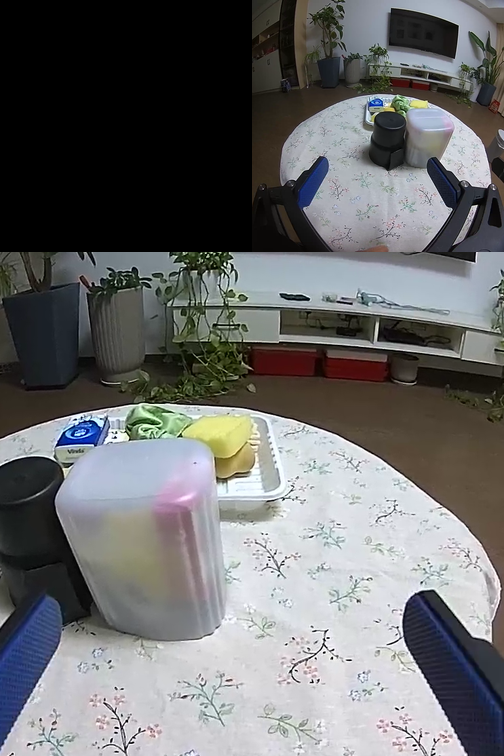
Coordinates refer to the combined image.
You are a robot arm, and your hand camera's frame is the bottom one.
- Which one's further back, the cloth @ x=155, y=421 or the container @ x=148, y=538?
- That's the cloth.
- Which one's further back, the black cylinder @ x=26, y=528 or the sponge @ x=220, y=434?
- That's the sponge.
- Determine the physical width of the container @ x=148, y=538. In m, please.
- Around 0.101 m, I'd say.
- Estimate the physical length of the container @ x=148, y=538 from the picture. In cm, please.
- I'd guess 14.8 cm.
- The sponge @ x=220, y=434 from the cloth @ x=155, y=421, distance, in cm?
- Estimated: 7.8 cm.
